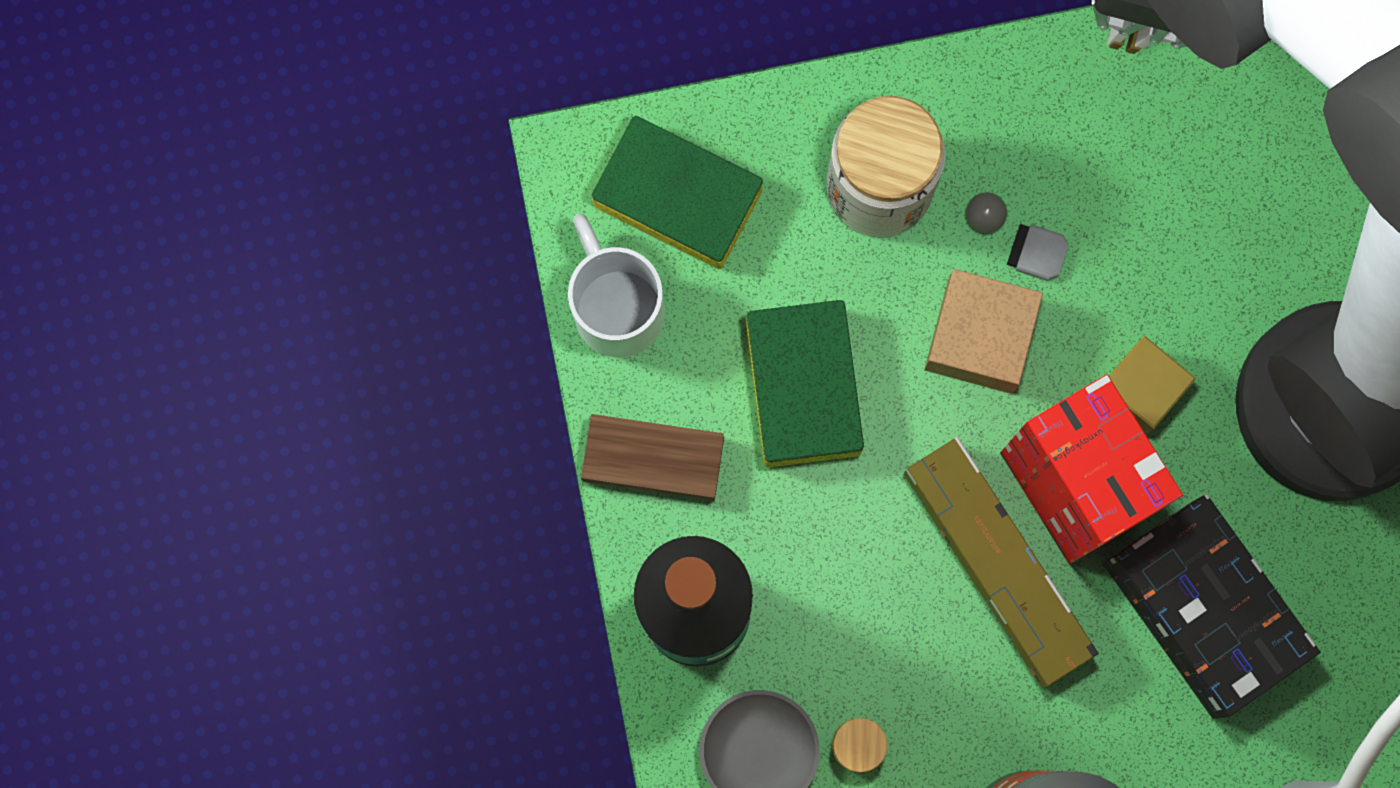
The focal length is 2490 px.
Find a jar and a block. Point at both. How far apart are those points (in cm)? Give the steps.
Jar: pixel (885, 166), depth ~ 169.2 cm
Block: pixel (1150, 382), depth ~ 174.1 cm
Offset across the image ~ 23.9 cm
Depth offset = 174.1 - 169.2 = 4.9 cm
Straight-line distance = sqrt(offset across the image**2 + depth offset**2) = sqrt(23.9**2 + 4.9**2) = 24.4 cm
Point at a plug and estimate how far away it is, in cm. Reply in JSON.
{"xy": [1038, 252], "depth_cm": 179.3}
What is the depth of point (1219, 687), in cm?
169.4
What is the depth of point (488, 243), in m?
2.670
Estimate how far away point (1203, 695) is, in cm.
172.8
